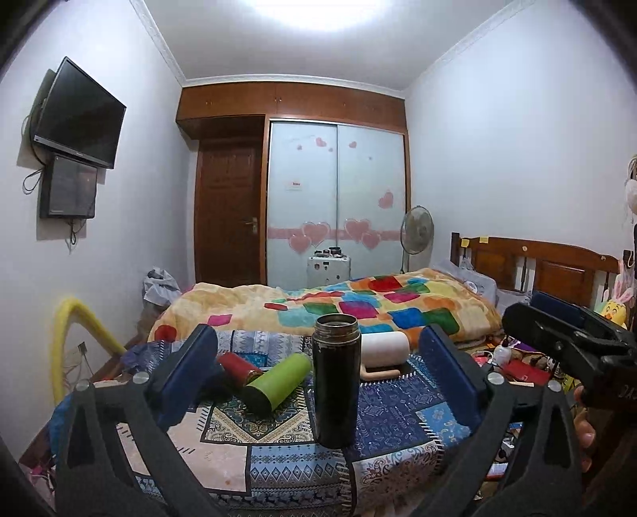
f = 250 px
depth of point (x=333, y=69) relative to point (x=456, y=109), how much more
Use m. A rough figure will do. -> roughly 0.5 m
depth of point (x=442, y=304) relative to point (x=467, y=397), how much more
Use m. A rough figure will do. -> roughly 1.0 m
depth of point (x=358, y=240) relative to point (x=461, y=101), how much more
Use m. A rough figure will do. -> roughly 1.0 m
